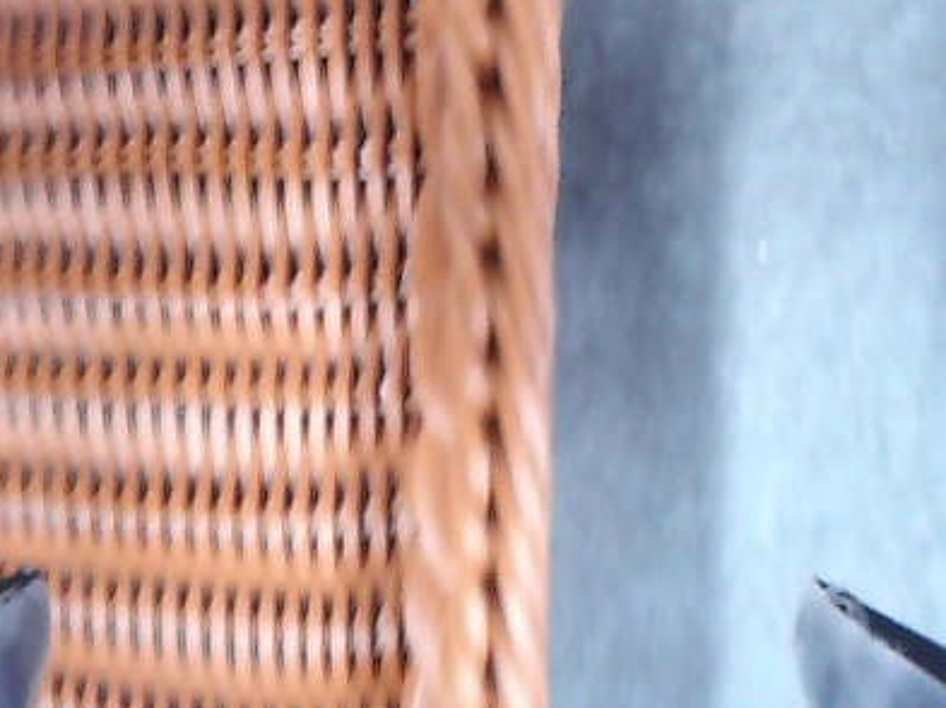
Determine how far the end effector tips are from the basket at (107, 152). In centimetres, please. ~11.9 cm
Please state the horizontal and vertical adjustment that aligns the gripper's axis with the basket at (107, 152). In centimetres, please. left: 6.3 cm / up: 4.0 cm
